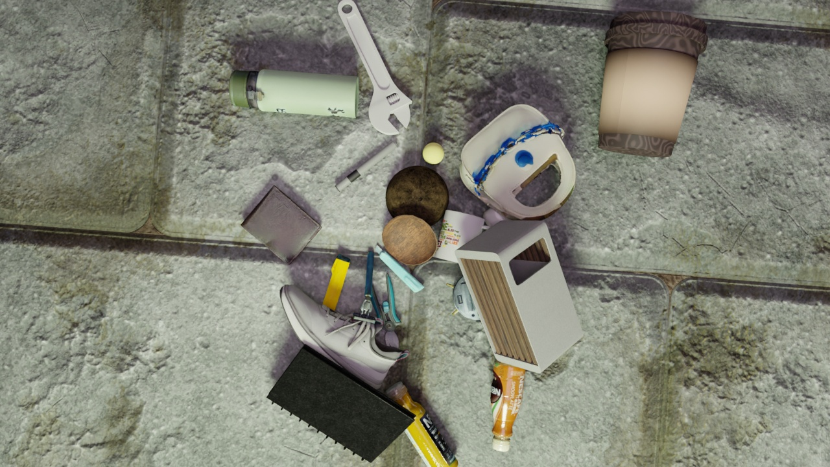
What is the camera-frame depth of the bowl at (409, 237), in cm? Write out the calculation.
Edges: (382, 240), (437, 240)
Physical size across the view ≈ 10.3 cm
Size in pixels = 437 - 382 = 55 px
Focal length ≈ 600 px
Depth = focal length · physical size / size in pixels = 600 · 10.3 / 55 = 112.4 cm
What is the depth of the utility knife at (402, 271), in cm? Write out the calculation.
Edges: (375, 246), (420, 290)
Physical size across the view ≈ 12.0 cm
Size in pixels = √((420 - 375)² + (290 - 246)²) = 63 px
Depth = focal length · physical size / size in pixels = 600 · 12.0 / 63 = 114.3 cm
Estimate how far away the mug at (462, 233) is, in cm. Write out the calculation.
Edges: (467, 213), (455, 263)
Physical size across the view ≈ 9.4 cm
Size in pixels = √((467 - 455)² + (263 - 213)²) = 51 px
Depth = focal length · physical size / size in pixels = 600 · 9.4 / 51 = 110.6 cm
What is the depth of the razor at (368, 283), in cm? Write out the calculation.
Edges: (370, 248), (371, 321)
Physical size across the view ≈ 13.3 cm
Size in pixels = √((371 - 370)² + (321 - 248)²) = 73 px
Depth = focal length · physical size / size in pixels = 600 · 13.3 / 73 = 109.3 cm
